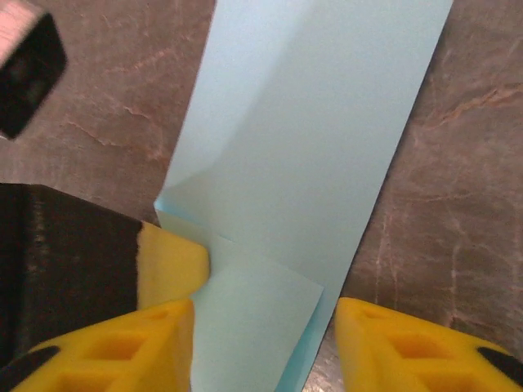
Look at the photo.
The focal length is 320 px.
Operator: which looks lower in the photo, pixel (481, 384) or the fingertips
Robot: pixel (481, 384)
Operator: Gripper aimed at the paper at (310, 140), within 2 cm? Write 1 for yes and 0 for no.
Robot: 0
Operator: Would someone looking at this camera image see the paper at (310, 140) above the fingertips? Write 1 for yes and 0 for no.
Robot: 1
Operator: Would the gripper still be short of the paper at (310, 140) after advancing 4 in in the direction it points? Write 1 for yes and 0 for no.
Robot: 0
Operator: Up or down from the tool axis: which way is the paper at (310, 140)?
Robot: up
